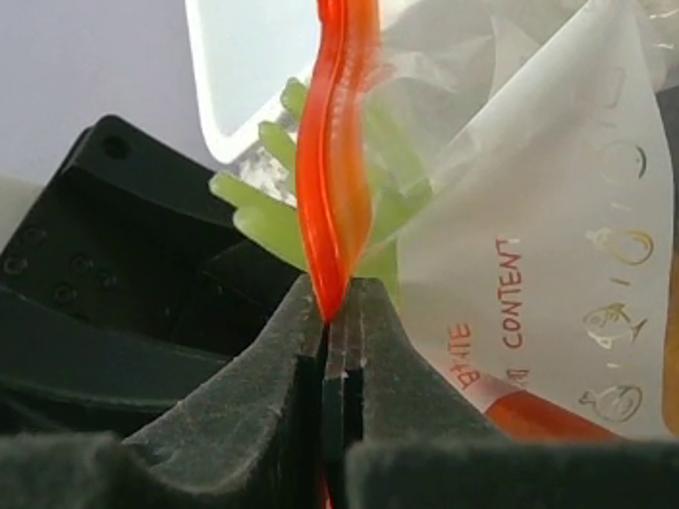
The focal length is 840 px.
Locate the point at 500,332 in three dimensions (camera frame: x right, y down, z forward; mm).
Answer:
(31, 15, 162)

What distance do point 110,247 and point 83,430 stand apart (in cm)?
5.4

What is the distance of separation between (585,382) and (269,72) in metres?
0.39

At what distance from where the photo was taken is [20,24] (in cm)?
79.6

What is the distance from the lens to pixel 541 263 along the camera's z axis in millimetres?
162

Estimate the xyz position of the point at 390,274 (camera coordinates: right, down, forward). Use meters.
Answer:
(0.009, 0.003, 0.152)

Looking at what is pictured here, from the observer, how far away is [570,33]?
0.17 metres

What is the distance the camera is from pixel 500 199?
0.523ft

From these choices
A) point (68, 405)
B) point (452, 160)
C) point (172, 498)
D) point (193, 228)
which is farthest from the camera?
point (193, 228)

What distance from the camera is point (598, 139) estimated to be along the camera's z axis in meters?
0.17

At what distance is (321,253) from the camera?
0.14 m

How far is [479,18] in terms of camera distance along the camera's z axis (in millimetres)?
167

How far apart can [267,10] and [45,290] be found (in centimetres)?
34.9

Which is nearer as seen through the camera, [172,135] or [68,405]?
[68,405]

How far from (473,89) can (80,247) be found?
127mm

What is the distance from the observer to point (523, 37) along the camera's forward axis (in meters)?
0.17

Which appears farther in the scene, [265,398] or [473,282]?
[473,282]

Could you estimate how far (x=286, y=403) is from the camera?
3.50 inches

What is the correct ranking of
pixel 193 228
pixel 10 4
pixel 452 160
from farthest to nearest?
pixel 10 4
pixel 193 228
pixel 452 160

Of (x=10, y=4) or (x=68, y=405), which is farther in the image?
(x=10, y=4)

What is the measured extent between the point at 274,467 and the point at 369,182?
0.290 feet

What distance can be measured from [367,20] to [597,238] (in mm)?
63

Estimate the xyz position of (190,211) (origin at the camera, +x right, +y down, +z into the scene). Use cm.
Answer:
(-4.1, -1.2, 23.4)
